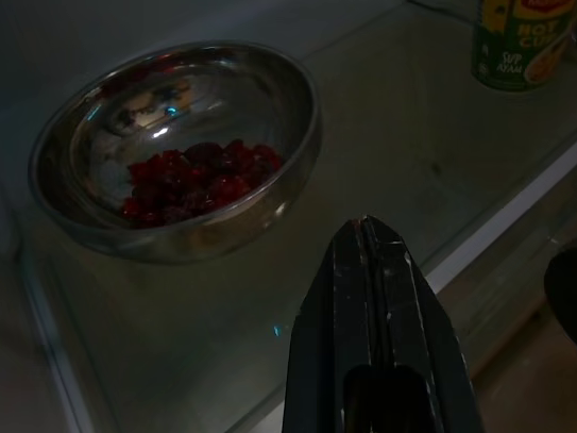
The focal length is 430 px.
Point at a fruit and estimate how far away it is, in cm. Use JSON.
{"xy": [179, 186], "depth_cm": 28.0}
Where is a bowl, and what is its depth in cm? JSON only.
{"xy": [181, 96], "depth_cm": 30.3}
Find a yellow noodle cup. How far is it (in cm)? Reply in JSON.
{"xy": [530, 7], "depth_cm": 28.7}
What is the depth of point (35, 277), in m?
0.281
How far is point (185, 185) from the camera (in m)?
0.280
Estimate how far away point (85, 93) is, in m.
0.276
